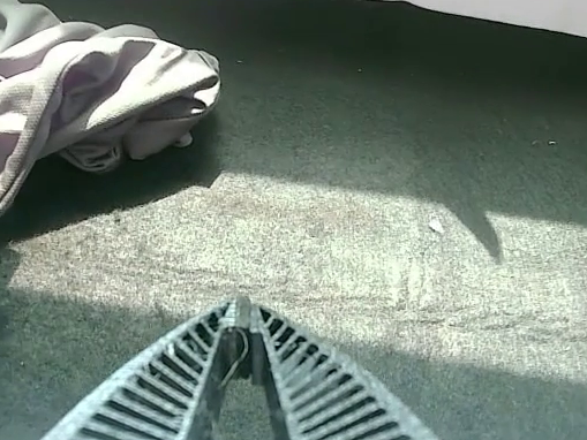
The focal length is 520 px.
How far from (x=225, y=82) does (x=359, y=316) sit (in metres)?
0.20

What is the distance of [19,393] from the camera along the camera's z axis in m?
0.23

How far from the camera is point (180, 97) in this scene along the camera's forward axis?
29.0cm

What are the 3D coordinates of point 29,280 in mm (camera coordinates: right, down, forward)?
(-133, 30, 259)

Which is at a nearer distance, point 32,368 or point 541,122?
point 32,368

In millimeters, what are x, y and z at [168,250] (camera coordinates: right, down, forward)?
(-68, 17, 281)

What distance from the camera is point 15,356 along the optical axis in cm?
23.7

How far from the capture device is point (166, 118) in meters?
0.29

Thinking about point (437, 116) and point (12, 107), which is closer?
point (12, 107)

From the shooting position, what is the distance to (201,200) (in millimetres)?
304

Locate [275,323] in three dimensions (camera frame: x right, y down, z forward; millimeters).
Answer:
(-4, 25, 125)

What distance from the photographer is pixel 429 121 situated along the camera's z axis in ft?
1.24

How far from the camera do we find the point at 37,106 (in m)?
0.25

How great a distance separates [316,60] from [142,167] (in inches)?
6.56

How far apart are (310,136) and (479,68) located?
0.17 m

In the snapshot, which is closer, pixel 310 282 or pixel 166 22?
pixel 310 282

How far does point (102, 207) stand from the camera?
291 mm

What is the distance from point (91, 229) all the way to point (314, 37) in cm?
23.9

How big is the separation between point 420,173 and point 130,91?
0.19 meters

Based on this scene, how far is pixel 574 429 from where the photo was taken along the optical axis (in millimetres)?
255

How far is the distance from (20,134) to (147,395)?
0.666 ft
